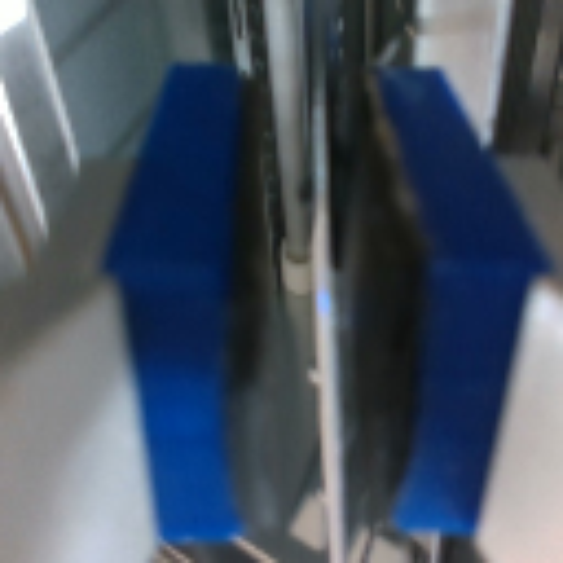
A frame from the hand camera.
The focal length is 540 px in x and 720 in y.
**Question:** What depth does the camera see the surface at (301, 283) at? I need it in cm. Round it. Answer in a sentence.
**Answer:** The surface at (301, 283) is at a depth of 21 cm.

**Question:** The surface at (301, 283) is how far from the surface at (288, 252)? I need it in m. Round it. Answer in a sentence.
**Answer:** Taking depth into account, the surface at (288, 252) and the surface at (301, 283) are 0.01 m apart.

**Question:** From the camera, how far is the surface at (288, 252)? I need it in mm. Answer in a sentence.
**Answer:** The surface at (288, 252) has a depth from the camera of 209 mm.

